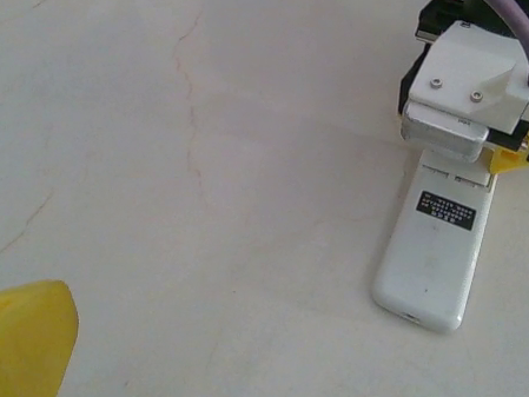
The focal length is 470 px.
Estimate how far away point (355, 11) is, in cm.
47.1
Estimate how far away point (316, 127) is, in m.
0.38
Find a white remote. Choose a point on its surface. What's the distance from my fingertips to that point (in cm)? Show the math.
Where the fingertips would meet: at (305, 302), depth ≈ 9.4 cm
White remote: at (423, 280), depth ≈ 28.1 cm
Ahead = object depth - fingertip depth = 28.1 - 9.4 = 18.7 cm
Right of the fingertips ≈ 7.5 cm
Down from the fingertips ≈ 5.7 cm
Straight-line distance = √(ahead² + right² + down²) = √(18.7² + 7.5² + 5.7²) = 20.9 cm
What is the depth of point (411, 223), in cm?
30.3
